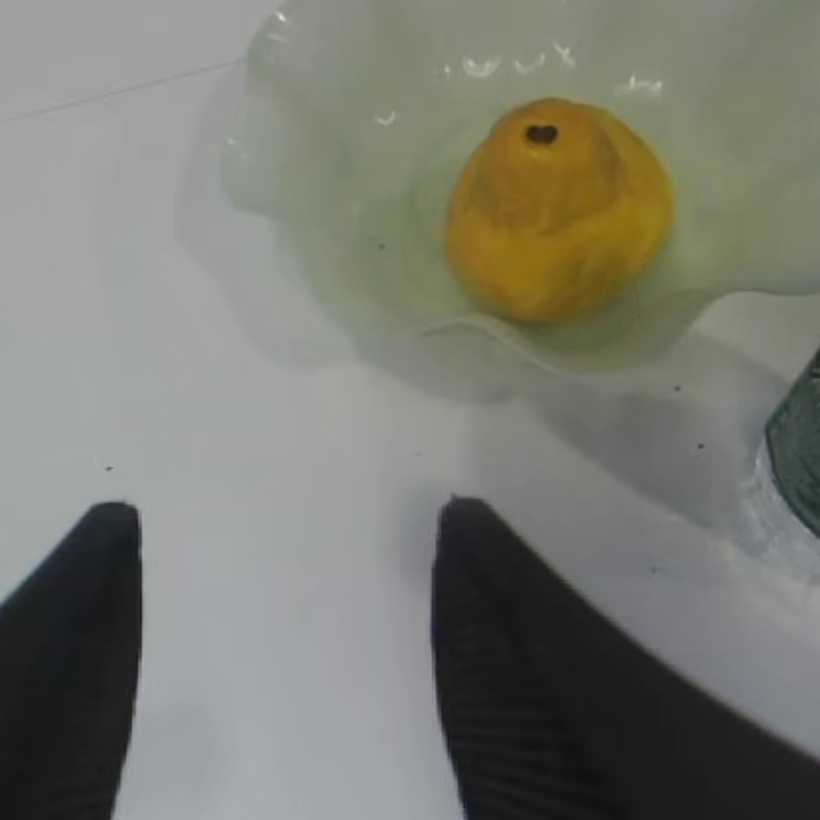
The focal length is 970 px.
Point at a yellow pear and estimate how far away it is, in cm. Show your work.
Position in the image: (560, 209)
Endpoints: (483, 304), (625, 127)
Span in the image = √((625 − 483)² + (304 − 127)²) = 227 px
Physical span ≈ 7.2 cm
Depth = focal length × physical span ÷ span in the image = 970 × 7.2 ÷ 227 = 30.8 cm
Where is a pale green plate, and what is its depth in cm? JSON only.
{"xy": [306, 71], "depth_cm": 37.8}
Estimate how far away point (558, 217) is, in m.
0.296
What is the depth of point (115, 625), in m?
0.102
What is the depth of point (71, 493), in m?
0.340
